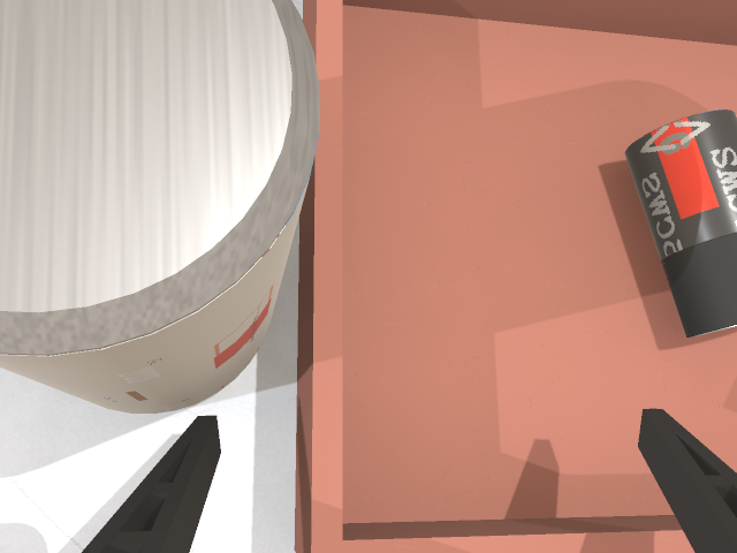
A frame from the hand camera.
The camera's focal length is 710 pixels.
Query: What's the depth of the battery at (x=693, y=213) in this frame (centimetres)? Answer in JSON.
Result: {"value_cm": 20.3}
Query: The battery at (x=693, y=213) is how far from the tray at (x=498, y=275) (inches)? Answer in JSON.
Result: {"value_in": 2.3}
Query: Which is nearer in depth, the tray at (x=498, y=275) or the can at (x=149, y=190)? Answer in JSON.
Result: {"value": "can"}
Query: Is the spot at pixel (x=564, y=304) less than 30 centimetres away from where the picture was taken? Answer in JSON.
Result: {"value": true}
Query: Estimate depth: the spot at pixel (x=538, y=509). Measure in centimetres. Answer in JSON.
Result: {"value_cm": 20.2}
